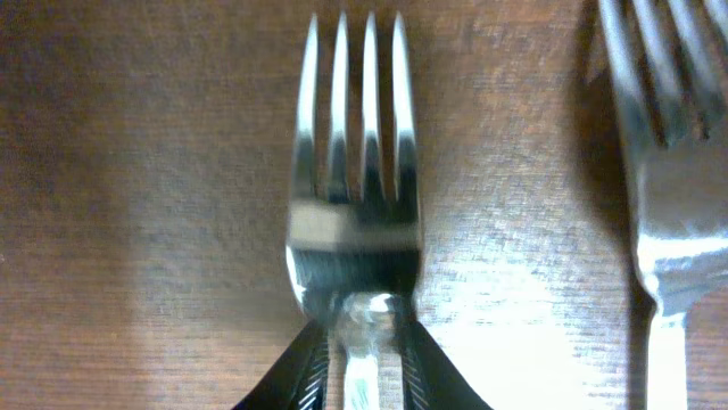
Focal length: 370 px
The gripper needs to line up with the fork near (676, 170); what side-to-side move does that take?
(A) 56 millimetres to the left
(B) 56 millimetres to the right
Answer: B
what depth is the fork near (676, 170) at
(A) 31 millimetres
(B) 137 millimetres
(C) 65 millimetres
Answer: C
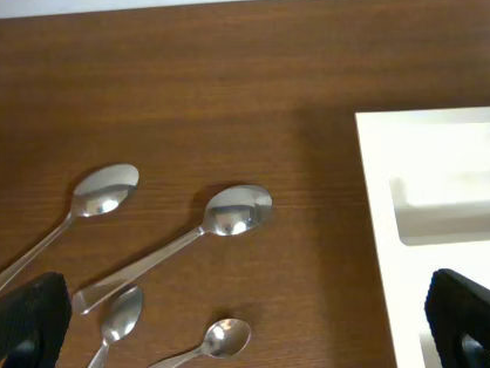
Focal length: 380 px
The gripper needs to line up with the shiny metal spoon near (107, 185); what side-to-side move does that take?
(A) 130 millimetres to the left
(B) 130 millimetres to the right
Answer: A
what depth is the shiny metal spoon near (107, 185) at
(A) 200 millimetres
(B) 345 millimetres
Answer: B
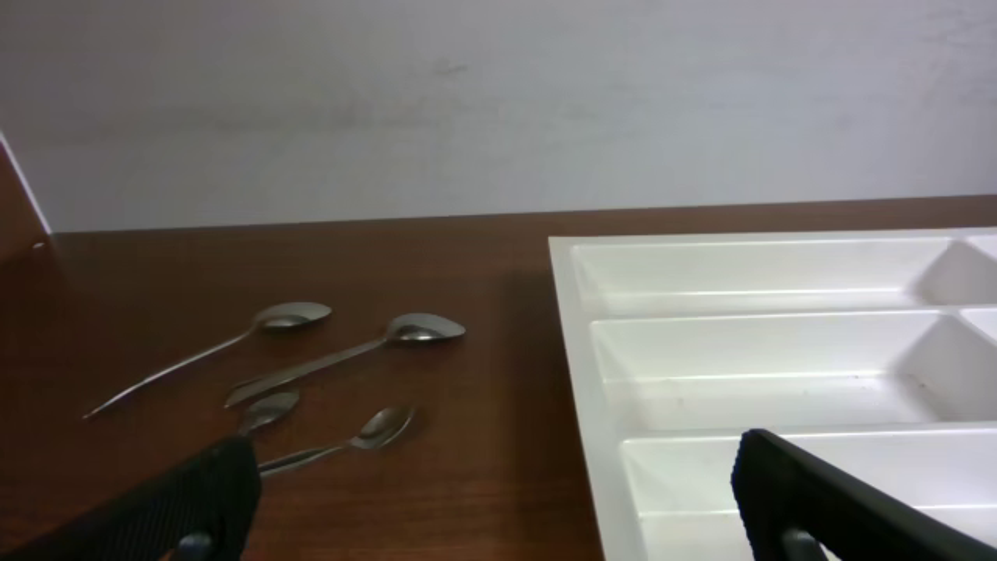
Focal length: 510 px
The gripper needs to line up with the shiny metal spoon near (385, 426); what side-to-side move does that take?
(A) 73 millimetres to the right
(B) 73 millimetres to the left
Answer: B
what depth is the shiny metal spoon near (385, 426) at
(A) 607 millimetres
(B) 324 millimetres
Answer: B
